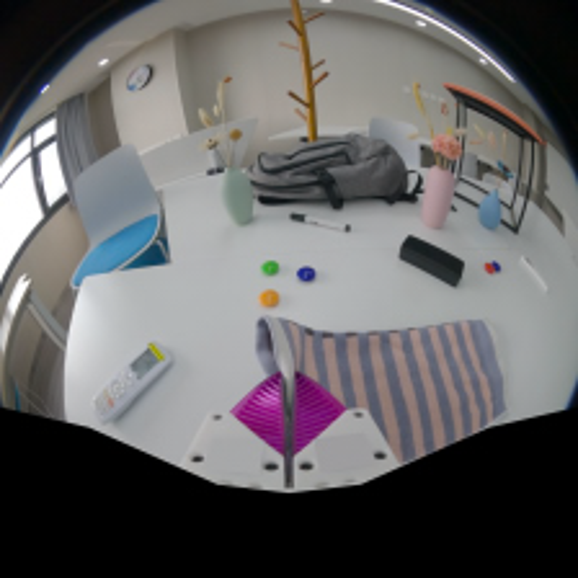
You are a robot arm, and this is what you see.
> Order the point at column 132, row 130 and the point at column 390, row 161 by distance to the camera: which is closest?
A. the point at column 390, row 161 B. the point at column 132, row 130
A. the point at column 390, row 161
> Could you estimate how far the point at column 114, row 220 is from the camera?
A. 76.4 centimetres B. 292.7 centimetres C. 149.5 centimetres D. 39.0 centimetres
A. 76.4 centimetres
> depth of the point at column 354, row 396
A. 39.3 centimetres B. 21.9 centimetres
B. 21.9 centimetres
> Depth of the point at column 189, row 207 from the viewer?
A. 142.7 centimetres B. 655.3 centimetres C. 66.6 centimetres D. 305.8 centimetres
C. 66.6 centimetres
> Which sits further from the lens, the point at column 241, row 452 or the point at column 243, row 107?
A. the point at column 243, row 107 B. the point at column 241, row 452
A. the point at column 243, row 107
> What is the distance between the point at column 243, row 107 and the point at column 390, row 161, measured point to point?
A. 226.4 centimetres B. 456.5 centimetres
A. 226.4 centimetres
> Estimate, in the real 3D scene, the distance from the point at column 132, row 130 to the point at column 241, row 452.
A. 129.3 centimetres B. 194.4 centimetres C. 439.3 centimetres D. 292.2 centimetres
D. 292.2 centimetres
